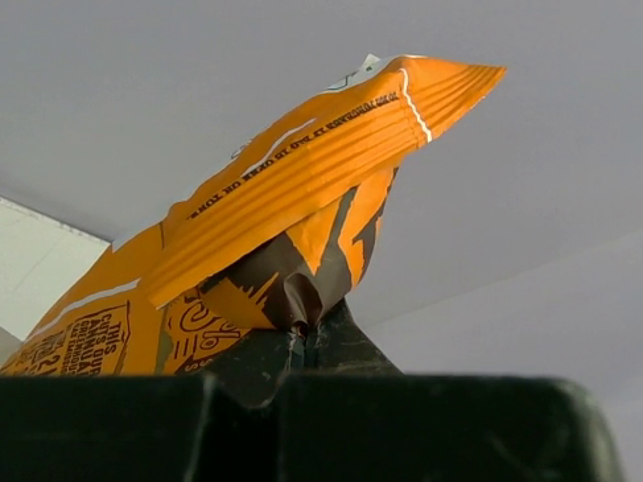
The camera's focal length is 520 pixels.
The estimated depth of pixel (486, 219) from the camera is 72.1 centimeters.
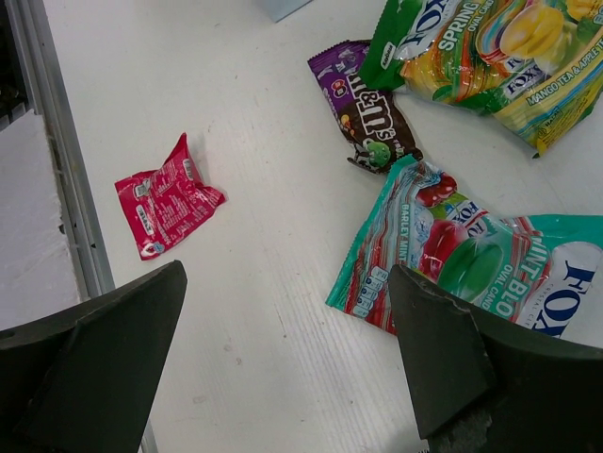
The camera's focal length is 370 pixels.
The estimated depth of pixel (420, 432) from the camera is 11.4 centimeters.
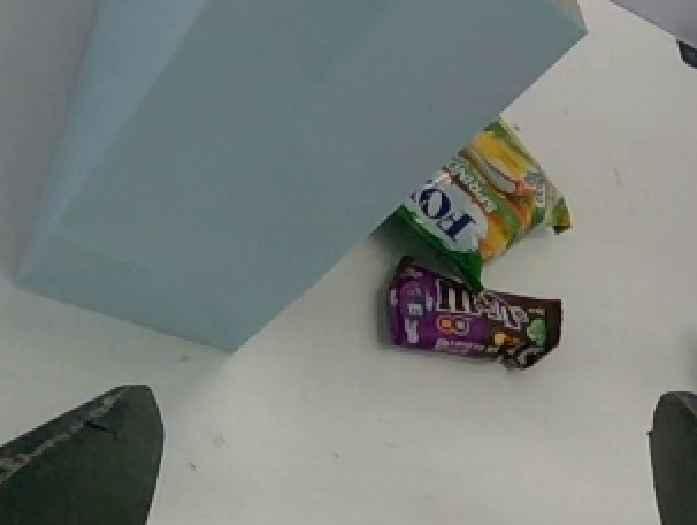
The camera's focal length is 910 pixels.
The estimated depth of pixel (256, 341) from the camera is 48.7 centimeters.
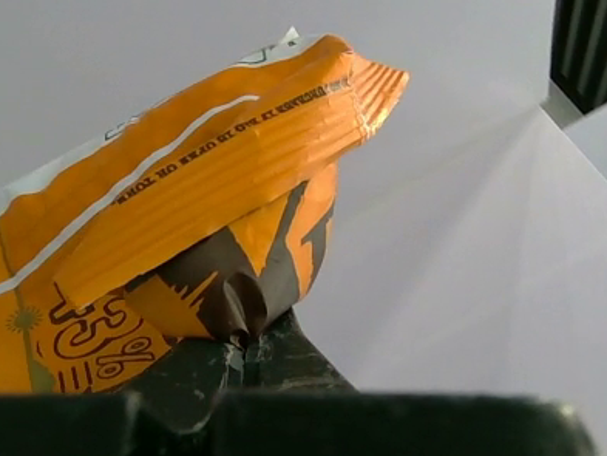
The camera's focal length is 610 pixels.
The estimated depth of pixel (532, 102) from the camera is 99.1 centimeters.
